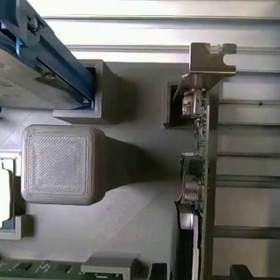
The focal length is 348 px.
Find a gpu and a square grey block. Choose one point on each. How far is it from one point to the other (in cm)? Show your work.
Gpu: at (188, 220), depth ≈ 19.1 cm
Square grey block: at (61, 166), depth ≈ 12.3 cm
Difference in the image plane ≈ 5.5 cm
Depth difference = 19.1 − 12.3 = 6.8 cm
Total distance = √(difference in the image plane² + depth difference²) = √(5.5² + 6.8²) = 8.7 cm
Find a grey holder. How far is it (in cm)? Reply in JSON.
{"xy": [134, 186], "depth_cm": 26.5}
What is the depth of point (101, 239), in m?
0.268
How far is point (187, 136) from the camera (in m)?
0.263
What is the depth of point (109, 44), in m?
0.269
